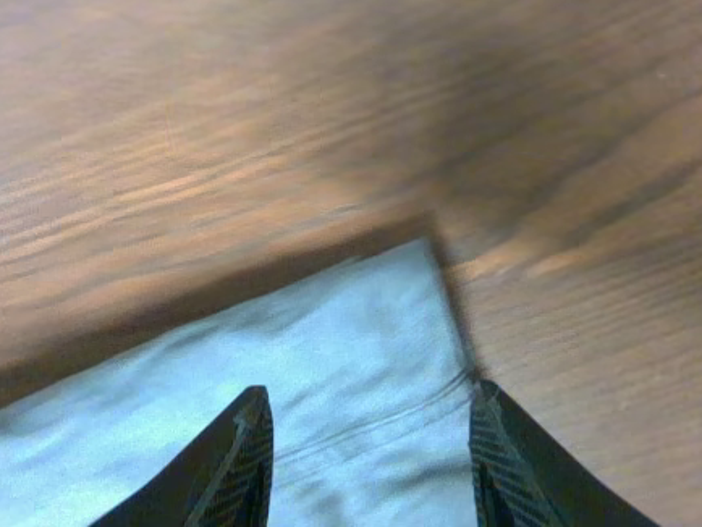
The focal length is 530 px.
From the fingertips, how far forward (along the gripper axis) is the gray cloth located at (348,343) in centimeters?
Approximately 10.2 cm
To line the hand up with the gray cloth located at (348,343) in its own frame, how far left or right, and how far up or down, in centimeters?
Left 0.8 cm; down 5.6 cm
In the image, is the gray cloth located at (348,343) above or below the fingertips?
Above
